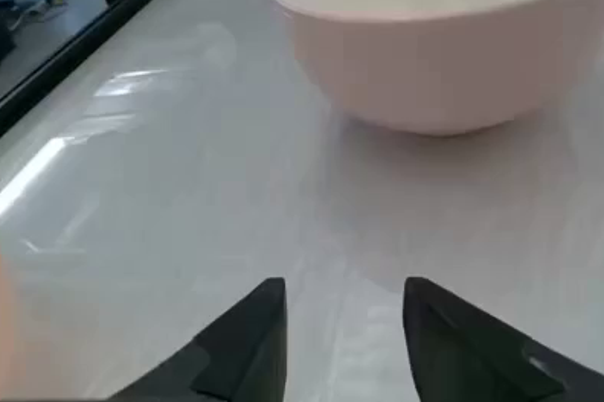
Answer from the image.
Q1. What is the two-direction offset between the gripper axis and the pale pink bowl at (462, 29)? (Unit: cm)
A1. 5.6 right, 5.8 up

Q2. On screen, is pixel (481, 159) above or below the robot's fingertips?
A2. above

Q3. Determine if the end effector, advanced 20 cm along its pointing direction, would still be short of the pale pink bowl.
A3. no

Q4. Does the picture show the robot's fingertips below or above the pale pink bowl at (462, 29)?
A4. below

